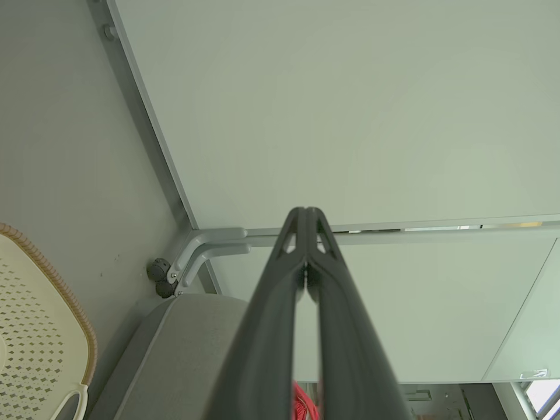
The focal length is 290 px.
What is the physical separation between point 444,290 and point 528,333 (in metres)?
0.489

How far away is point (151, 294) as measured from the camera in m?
0.821

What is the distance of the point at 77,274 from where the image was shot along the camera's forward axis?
596mm

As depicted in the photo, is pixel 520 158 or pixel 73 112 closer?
pixel 73 112

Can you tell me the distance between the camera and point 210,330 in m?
0.644

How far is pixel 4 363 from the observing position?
1.426 ft

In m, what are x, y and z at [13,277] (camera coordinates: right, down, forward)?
(-0.349, 0.088, 0.381)

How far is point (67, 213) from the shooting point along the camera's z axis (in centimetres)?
57.8

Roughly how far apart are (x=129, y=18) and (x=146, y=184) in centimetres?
40.5

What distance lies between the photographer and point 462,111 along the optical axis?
633 millimetres

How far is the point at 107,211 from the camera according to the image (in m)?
0.678

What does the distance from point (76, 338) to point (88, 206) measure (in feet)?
0.968

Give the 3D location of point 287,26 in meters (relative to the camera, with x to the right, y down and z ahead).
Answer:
(0.017, -0.385, 0.582)

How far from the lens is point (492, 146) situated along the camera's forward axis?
26.47 inches

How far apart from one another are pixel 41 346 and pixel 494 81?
0.979m

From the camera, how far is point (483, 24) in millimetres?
526

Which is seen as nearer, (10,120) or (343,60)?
(10,120)

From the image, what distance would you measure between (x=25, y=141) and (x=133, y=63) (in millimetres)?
296

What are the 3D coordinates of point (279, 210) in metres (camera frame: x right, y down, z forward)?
(0.000, 0.002, 0.868)

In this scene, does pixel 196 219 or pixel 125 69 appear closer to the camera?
pixel 125 69

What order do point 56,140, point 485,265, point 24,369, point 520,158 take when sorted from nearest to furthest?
point 24,369 < point 56,140 < point 520,158 < point 485,265

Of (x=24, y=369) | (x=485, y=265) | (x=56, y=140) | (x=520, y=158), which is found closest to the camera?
(x=24, y=369)

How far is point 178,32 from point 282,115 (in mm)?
286
